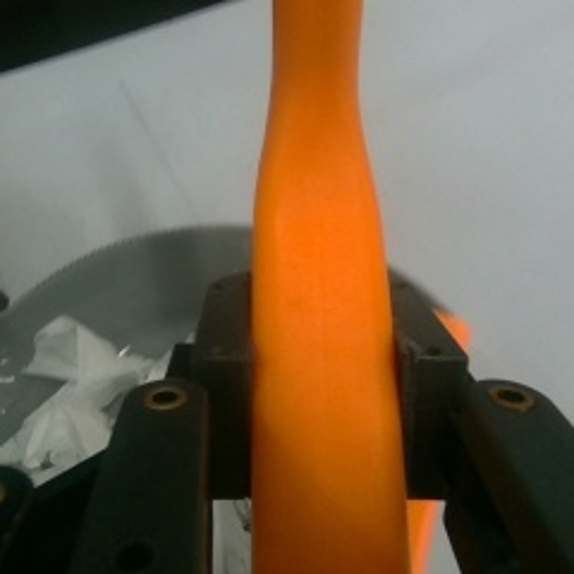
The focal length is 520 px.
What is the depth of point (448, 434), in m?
0.077
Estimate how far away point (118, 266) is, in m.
0.190
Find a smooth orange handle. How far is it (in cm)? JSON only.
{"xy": [328, 472], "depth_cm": 7.2}
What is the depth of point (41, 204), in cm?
26.3
